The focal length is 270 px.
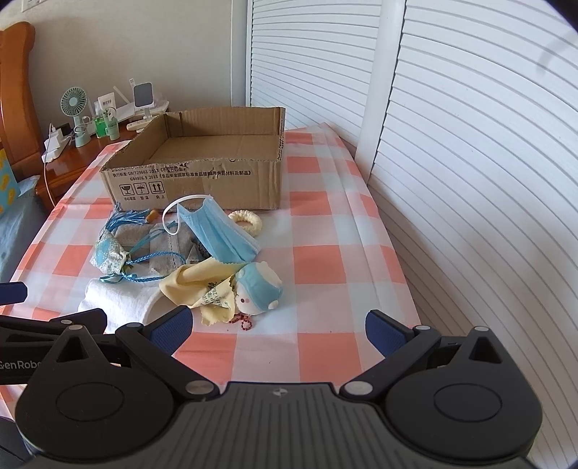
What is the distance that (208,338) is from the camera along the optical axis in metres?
0.236

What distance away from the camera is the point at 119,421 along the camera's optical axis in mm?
39

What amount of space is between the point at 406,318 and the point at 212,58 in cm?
111.6

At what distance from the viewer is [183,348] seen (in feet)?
0.747

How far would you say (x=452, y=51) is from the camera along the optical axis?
22.6 cm

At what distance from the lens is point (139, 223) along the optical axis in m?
0.324

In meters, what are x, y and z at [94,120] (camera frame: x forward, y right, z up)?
(0.667, -0.616, 0.425)

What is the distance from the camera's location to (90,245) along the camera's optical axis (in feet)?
1.034

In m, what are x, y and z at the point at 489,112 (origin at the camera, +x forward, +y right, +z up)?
(0.223, 0.258, 0.166)

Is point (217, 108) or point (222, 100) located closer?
point (217, 108)

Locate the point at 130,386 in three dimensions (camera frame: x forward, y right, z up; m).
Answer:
(0.051, -0.035, -0.033)

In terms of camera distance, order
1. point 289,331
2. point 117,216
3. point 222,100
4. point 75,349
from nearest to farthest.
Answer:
point 75,349, point 289,331, point 117,216, point 222,100

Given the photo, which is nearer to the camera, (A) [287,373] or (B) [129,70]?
(A) [287,373]

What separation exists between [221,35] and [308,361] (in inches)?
44.92

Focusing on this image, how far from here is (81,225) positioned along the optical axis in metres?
0.341

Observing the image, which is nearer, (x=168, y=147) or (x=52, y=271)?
(x=52, y=271)

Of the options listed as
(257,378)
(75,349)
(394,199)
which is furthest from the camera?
(394,199)

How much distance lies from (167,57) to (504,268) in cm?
118.3

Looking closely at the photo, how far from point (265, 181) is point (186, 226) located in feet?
0.365

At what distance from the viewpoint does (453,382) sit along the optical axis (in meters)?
0.051

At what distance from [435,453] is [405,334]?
0.200ft

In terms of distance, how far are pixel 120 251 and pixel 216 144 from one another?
304 millimetres

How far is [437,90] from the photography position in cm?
28.1
